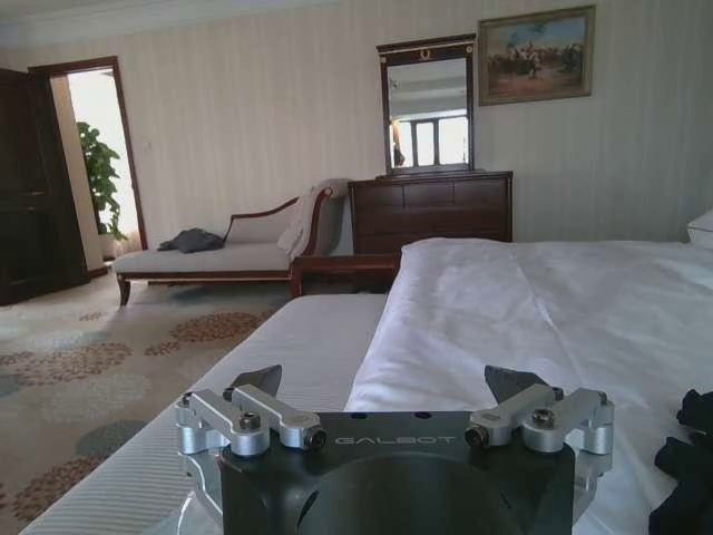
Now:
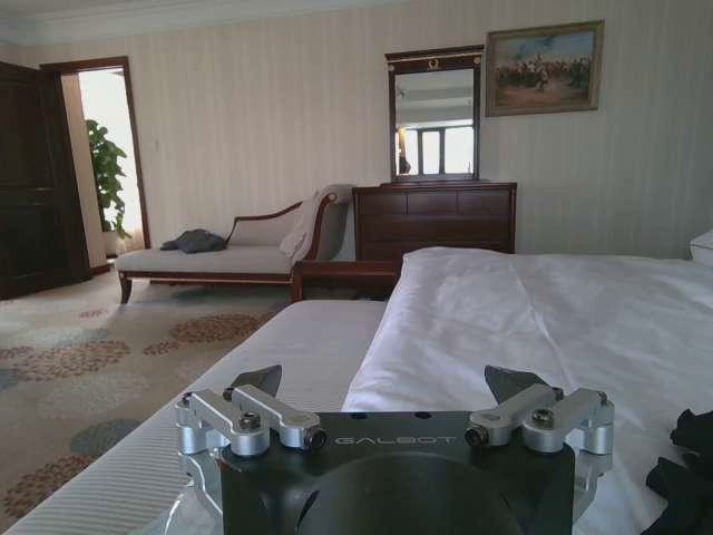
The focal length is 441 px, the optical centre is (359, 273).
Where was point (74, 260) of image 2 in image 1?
[71, 263]
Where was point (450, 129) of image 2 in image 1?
[444, 120]
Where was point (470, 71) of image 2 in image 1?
[463, 61]
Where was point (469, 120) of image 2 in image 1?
[463, 110]
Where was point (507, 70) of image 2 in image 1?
[499, 59]
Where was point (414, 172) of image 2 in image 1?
[410, 164]
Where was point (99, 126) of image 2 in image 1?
[91, 128]
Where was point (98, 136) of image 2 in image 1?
[90, 138]
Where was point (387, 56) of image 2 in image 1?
[378, 48]
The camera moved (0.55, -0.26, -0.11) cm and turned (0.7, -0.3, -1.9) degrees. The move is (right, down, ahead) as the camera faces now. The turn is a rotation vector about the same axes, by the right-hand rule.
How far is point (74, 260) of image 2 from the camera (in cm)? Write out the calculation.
Match in image 1: (71, 263)
Lens distortion: small
With the camera's turn undone = (71, 263) rotated by (-0.7, 0.3, 1.9) degrees = (75, 259)
Parallax in x = 75 - 74 = 1 px, too small to triangulate
Depth: about 406.0 cm
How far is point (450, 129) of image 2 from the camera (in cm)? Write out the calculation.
Match in image 1: (444, 120)
Lens distortion: small
With the camera's turn undone = (444, 120) rotated by (-0.7, 0.3, 1.9) degrees = (451, 129)
Parallax in x = 451 - 450 = 1 px, too small to triangulate
Depth: about 329.0 cm
